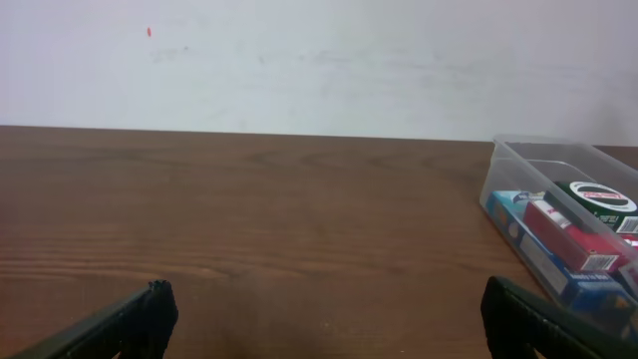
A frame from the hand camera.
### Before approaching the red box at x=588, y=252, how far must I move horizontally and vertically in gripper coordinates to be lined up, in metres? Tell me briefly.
Shift 0.245 m right and 0.117 m down.

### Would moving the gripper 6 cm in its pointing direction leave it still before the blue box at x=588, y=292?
Yes.

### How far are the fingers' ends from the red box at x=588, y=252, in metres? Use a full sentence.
The gap from the gripper tips to the red box at x=588, y=252 is around 0.318 m.

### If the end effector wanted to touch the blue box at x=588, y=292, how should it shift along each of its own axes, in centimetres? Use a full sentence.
The gripper should go 24.5 cm right, 15.0 cm down and 14.9 cm forward.

